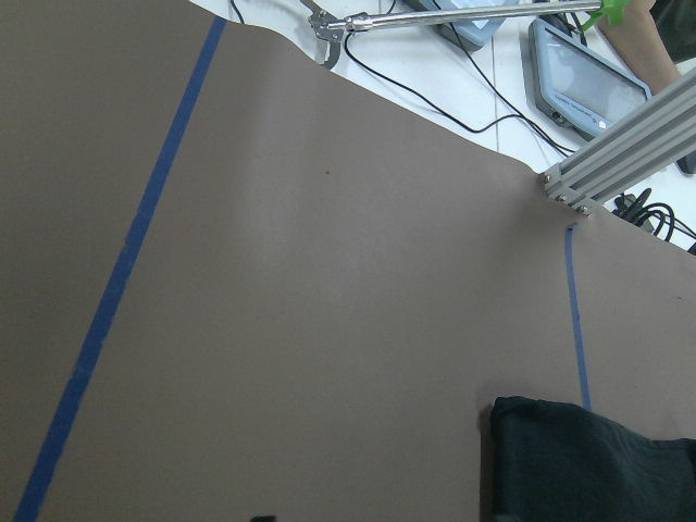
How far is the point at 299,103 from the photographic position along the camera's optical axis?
1.436 feet

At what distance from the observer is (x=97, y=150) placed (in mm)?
336

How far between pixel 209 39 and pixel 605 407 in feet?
1.56

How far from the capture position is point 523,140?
0.77m

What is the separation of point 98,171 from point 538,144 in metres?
0.66

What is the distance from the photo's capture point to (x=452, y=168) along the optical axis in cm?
49.9

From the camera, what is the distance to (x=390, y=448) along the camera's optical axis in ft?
1.14

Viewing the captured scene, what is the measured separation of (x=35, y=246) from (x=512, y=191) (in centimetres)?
42.9

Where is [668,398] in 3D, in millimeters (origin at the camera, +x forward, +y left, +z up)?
(511, -325, -137)

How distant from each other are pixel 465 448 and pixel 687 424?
291 millimetres

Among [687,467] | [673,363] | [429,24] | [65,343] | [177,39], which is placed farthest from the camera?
[429,24]

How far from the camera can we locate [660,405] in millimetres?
502

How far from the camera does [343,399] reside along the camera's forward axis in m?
0.34

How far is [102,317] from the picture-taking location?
0.969 ft

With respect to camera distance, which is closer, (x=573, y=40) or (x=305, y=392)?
(x=305, y=392)

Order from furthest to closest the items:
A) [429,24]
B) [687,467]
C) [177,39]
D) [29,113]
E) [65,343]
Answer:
[429,24], [687,467], [177,39], [29,113], [65,343]

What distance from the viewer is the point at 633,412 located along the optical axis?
478mm

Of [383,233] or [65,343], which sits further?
[383,233]

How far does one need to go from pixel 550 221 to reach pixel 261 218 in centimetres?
32.5

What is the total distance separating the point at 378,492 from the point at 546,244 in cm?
31.2

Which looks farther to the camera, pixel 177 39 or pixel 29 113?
pixel 177 39

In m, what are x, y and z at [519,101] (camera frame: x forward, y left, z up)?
(0.808, -0.273, 0.260)

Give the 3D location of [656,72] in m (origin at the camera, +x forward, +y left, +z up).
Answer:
(1.033, -0.631, 0.394)
